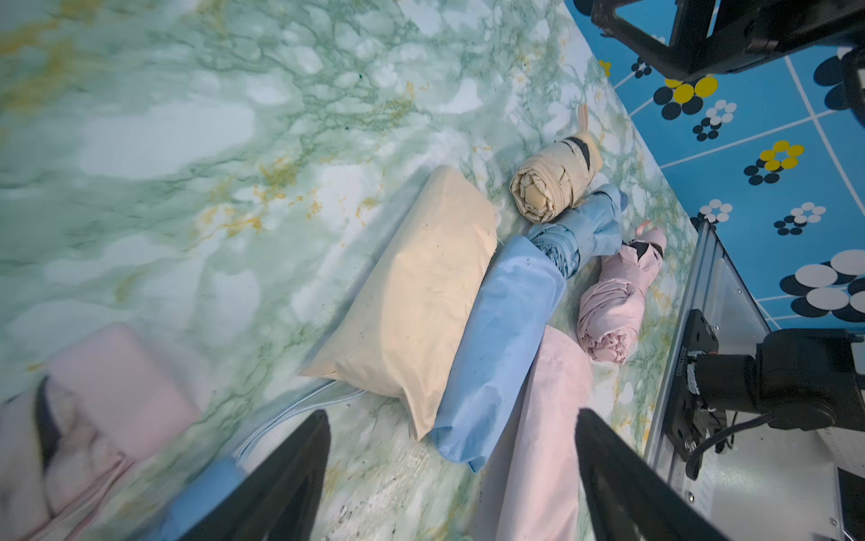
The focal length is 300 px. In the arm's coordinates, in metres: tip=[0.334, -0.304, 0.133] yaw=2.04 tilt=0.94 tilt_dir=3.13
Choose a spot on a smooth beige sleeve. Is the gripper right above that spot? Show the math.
Smooth beige sleeve: at (389, 352)
Spot straight below the gripper: (347, 395)
Offset right in the picture ≈ 0.013 m
Offset up in the picture ≈ 0.024 m
Picture right, in the arm's axes = (cos(yaw), sin(yaw)) = (cos(2.04), sin(2.04)) = (-0.452, 0.892)
Picture up, in the arm's axes = (-sin(yaw), cos(yaw)) = (-0.892, -0.452)
Move = offset right · picture right + offset up · picture up = 0.013 · (-0.452, 0.892) + 0.024 · (-0.892, -0.452) = (-0.027, 0.001) m
Goal = tip + move = (0.334, -0.304) + (-0.027, 0.001) = (0.307, -0.303) m
Length of the move = √((-0.027)² + 0.001²) = 0.027 m
Lined up (within 0.02 m)? 0.027 ≥ 0.02, so no
